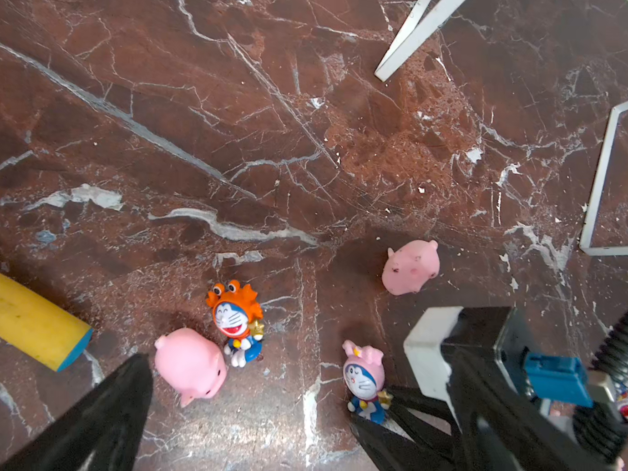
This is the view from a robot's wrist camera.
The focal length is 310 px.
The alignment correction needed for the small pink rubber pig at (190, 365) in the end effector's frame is 0.065 meters left and 0.081 meters down.
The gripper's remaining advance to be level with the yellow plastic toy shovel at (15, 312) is 0.063 meters.
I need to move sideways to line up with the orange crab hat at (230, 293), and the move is 0.044 meters left.
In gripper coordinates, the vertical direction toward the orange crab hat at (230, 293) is down.
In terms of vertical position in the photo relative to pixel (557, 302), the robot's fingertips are further down.
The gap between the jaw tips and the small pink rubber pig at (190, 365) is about 0.121 meters.
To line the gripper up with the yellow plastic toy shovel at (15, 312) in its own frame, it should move 0.153 meters left and 0.040 meters down.
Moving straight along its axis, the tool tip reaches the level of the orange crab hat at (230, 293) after 0.094 meters.
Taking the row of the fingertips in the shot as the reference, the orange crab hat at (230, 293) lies above it.
